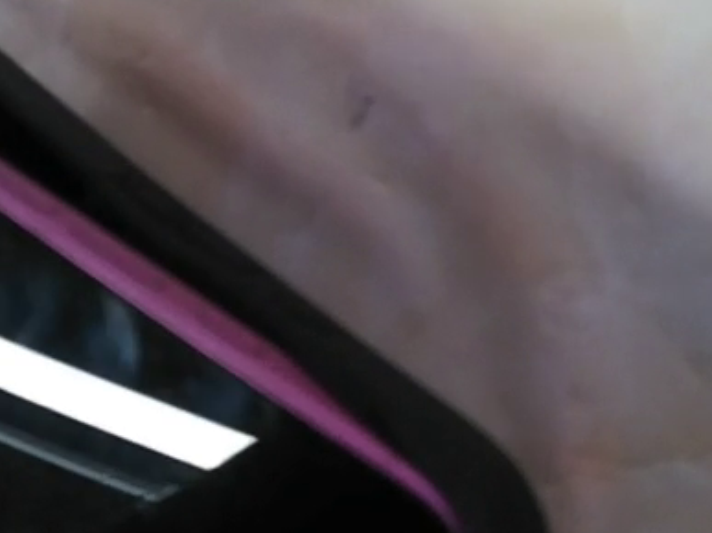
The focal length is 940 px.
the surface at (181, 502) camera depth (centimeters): 8.6
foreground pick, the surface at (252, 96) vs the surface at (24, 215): surface at (24, 215)
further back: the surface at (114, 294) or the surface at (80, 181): surface at (80, 181)
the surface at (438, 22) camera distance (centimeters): 13.2
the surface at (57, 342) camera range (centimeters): 8.9
